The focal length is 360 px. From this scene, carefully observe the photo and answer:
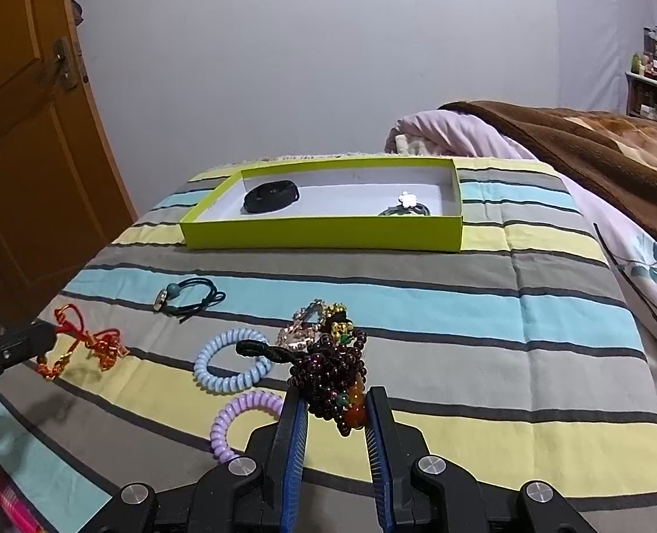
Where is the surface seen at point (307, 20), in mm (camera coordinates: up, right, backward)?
(941, -82, -1110)

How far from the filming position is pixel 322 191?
431 mm

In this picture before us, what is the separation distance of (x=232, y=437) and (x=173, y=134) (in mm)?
1361

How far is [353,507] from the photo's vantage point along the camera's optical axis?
13.7 centimetres

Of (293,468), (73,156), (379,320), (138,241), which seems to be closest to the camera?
(293,468)

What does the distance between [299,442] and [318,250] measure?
9.63 inches

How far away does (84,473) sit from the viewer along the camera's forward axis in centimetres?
15.7

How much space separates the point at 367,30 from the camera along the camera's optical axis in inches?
45.98

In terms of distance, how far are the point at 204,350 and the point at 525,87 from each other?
182.0 centimetres

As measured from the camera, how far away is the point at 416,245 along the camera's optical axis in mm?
294

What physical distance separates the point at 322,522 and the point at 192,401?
0.376 ft

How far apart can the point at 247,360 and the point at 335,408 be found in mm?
140

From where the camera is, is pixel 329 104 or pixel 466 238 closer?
pixel 466 238

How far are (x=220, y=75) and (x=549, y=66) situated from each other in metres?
1.537

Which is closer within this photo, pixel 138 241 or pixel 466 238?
pixel 466 238

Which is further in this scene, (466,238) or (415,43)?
(415,43)

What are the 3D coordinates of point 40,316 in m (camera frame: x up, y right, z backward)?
(-0.047, -0.348, -0.322)

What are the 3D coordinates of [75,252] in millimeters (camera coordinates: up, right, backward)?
(84, -939, -1079)

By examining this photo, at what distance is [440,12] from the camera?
1151 millimetres

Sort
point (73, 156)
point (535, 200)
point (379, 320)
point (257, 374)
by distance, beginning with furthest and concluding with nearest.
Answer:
point (73, 156) → point (535, 200) → point (379, 320) → point (257, 374)

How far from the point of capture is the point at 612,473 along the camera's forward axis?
0.374ft

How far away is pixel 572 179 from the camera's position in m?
0.502

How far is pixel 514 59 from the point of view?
4.248ft
